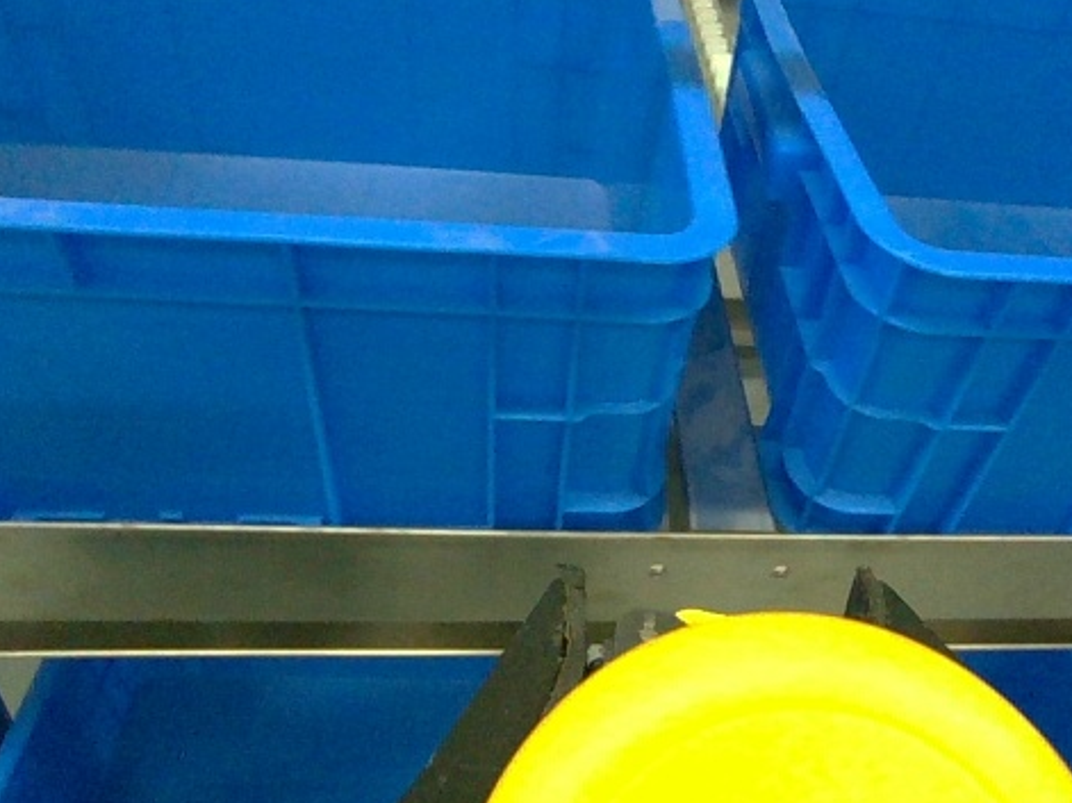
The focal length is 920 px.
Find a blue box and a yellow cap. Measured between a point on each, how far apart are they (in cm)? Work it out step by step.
Blue box: at (1041, 208), depth ≈ 65.9 cm
Yellow cap: at (759, 767), depth ≈ 6.4 cm
Gap across the image ≈ 33.0 cm
Depth gap = 65.9 - 6.4 = 59.5 cm
Distance = √(gap across the image² + depth gap²) = √(33.0² + 59.5²) = 68.0 cm
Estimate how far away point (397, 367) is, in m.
0.309
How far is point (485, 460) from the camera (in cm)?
34.5
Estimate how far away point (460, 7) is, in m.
0.523
